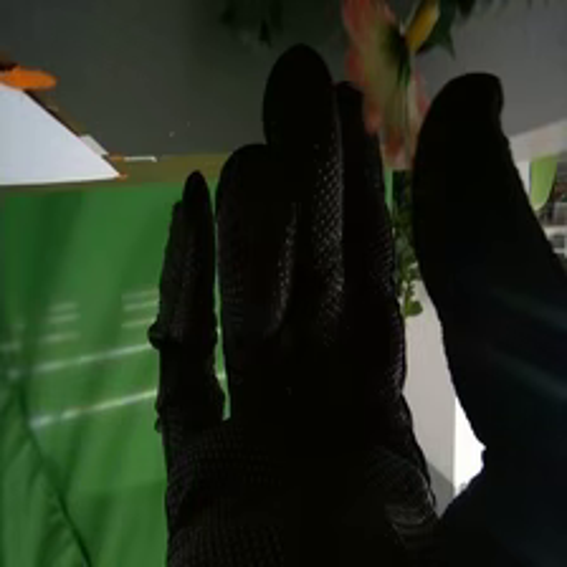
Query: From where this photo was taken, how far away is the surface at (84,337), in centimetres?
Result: Approximately 114.0 cm.
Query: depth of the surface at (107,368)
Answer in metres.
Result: Looks like 1.174 m.
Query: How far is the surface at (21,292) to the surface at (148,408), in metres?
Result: Around 0.516 m.
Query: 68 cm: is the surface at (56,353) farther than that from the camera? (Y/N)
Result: Y.
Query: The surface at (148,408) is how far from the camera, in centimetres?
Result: I'd estimate 123.6 cm.
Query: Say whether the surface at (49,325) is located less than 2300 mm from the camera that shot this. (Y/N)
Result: Y.
